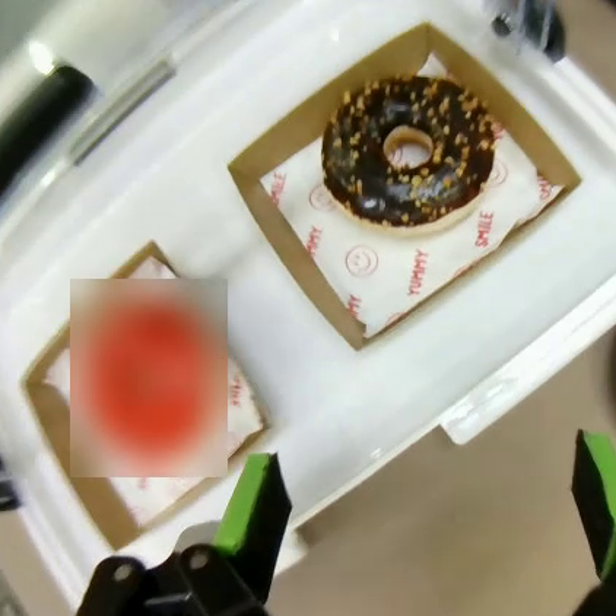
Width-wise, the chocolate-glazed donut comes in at 4 in.
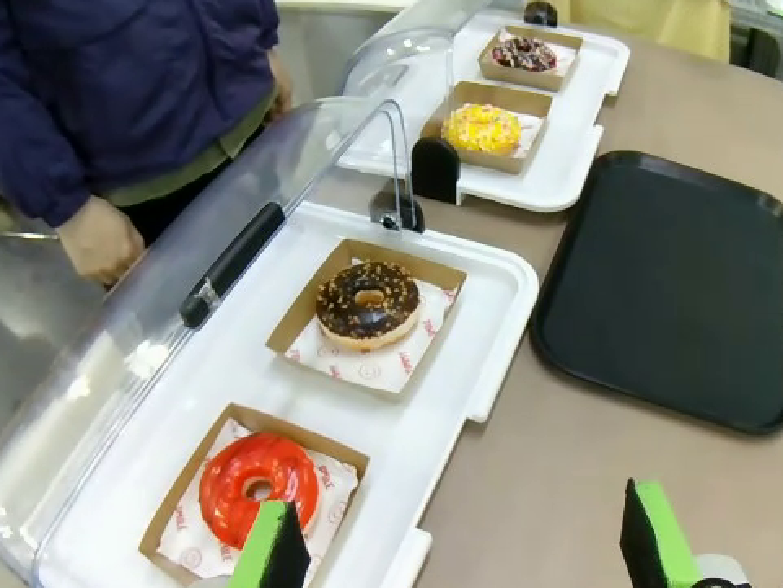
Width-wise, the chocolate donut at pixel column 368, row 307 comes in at 4 in.
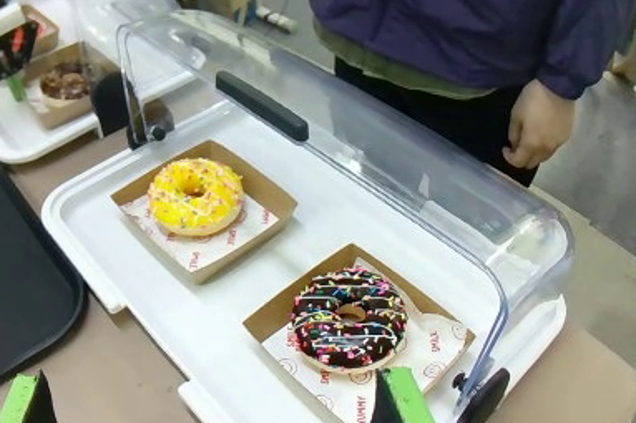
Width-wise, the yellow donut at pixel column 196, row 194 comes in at 4 in.
